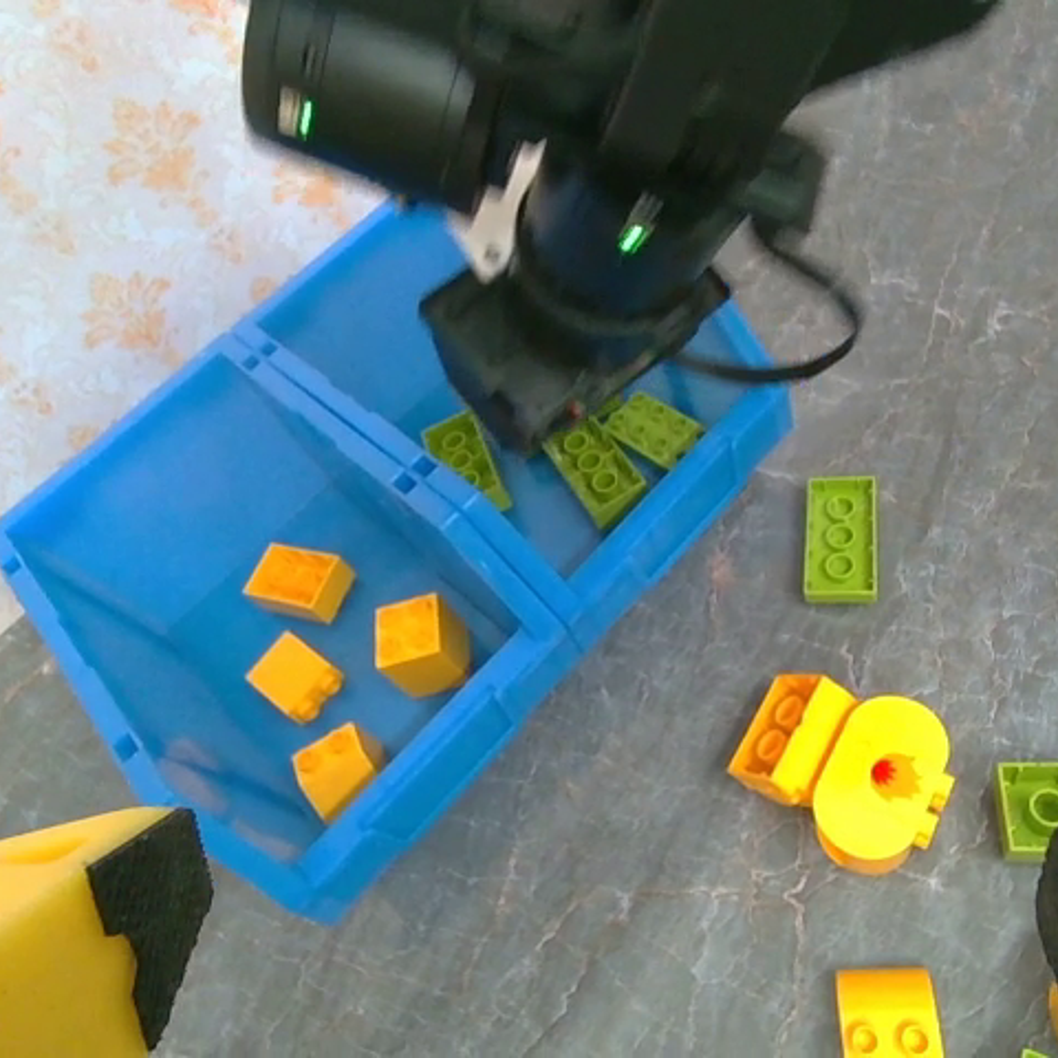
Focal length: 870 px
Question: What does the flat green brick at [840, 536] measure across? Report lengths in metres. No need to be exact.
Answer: 0.03 metres.

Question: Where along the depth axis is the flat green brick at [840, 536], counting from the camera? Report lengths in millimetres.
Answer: 407 millimetres.

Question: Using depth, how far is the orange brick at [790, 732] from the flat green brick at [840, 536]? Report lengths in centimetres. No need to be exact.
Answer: 10 centimetres.

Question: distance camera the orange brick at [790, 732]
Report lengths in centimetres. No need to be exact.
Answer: 35 centimetres.

